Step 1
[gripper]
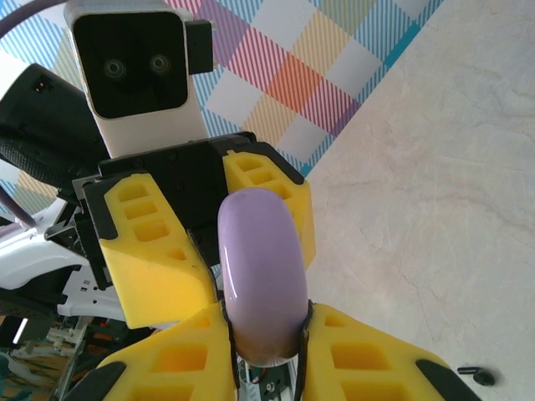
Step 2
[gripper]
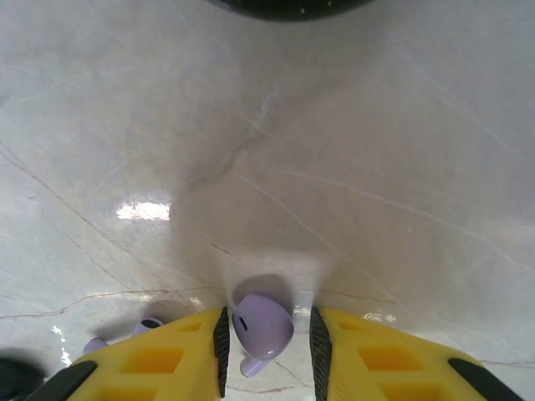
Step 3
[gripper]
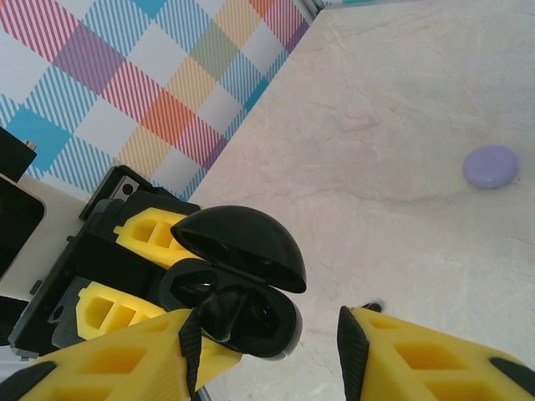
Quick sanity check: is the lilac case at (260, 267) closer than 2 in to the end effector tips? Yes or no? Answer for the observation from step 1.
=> yes
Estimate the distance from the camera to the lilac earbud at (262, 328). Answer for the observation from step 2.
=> 3.3 in
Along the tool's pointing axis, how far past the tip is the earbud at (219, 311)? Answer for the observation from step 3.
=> 0.3 in
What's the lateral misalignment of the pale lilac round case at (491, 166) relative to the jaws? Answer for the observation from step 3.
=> 9.4 in to the right
